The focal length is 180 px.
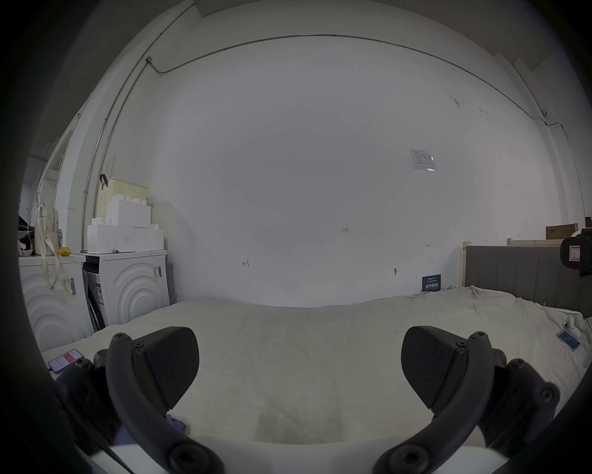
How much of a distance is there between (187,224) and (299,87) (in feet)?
4.62

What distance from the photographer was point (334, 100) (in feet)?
3.81

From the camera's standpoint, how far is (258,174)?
1188mm

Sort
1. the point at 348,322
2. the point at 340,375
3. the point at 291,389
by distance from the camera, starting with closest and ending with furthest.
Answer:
the point at 291,389 < the point at 340,375 < the point at 348,322

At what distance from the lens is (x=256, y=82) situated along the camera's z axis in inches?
48.31

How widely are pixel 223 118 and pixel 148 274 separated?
1.30 m

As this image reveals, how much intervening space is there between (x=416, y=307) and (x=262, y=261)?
96.2 centimetres

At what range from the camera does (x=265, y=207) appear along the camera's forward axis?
117.6 cm

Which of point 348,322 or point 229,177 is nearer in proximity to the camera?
point 348,322

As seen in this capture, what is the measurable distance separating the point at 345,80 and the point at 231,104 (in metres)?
0.99

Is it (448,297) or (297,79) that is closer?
(448,297)

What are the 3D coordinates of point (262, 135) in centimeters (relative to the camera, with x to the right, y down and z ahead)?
(-24.8, -74.1, 119.7)

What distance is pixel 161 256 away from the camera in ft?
3.46

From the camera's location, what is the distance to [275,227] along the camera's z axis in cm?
116.5

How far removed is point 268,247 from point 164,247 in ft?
2.94

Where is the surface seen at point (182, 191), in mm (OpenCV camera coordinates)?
(-885, -352, 1240)

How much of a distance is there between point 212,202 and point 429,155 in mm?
1684

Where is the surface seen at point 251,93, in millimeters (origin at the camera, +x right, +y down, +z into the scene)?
(-382, -1214, 1224)

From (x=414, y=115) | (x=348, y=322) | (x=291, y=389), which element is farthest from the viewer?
(x=414, y=115)

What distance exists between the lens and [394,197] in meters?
1.11

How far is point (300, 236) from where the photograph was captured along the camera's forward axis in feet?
3.77

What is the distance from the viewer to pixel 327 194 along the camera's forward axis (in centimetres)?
114.4

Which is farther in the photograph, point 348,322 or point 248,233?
point 248,233
